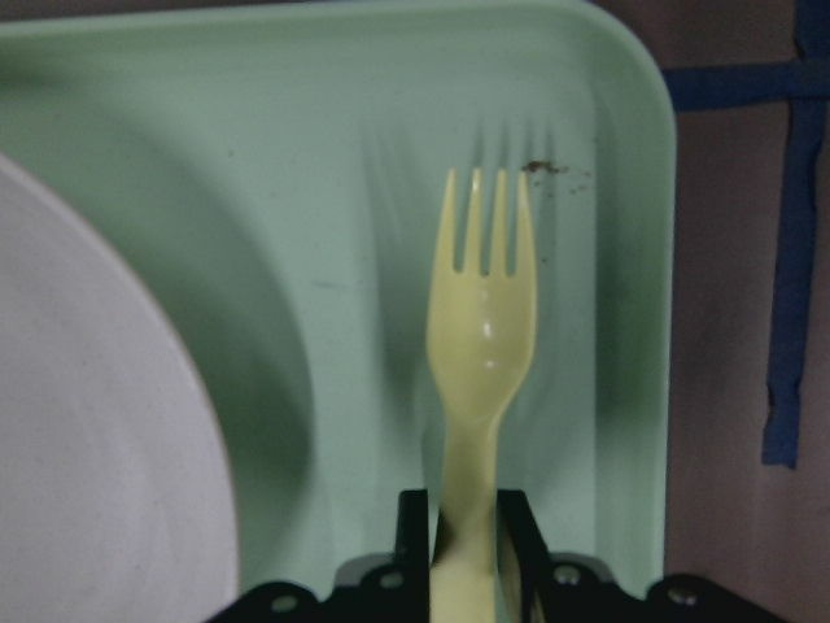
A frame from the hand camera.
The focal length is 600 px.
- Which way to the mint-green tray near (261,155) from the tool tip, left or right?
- Left
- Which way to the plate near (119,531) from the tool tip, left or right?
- Left
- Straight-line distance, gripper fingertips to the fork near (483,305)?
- 6.2 cm
